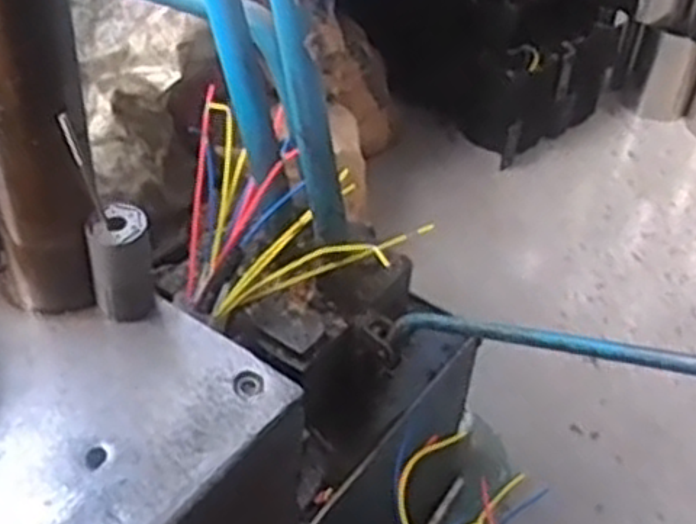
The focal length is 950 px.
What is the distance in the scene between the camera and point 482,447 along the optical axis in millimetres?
1096

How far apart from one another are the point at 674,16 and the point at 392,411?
1001mm

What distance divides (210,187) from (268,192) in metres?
0.050

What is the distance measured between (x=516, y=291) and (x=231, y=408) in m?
0.764

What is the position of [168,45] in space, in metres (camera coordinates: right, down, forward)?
(-0.151, -0.181, 0.791)

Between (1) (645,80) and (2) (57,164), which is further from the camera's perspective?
(1) (645,80)

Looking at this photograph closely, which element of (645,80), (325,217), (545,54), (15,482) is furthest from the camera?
(645,80)

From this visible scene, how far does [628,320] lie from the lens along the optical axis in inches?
50.59

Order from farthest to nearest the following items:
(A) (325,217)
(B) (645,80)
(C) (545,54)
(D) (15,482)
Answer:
(B) (645,80) > (C) (545,54) > (A) (325,217) > (D) (15,482)

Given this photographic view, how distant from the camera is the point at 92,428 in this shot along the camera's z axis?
55.9 cm

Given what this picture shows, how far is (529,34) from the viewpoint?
151.3cm

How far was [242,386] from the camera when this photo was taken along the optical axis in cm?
59.2

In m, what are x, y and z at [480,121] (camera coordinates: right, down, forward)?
(0.208, -0.223, 1.514)

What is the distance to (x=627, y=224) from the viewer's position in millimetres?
1453

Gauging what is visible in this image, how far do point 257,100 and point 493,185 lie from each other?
2.706ft

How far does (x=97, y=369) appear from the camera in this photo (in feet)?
1.955

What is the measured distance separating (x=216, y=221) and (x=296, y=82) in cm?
16.8

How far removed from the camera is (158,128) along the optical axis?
82.7cm

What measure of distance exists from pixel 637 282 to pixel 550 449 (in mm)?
334

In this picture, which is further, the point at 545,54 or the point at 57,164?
the point at 545,54

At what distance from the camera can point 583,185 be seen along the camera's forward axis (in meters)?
1.509

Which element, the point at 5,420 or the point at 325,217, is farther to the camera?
the point at 325,217

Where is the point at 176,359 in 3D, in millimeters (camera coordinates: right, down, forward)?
(-110, 62, 604)
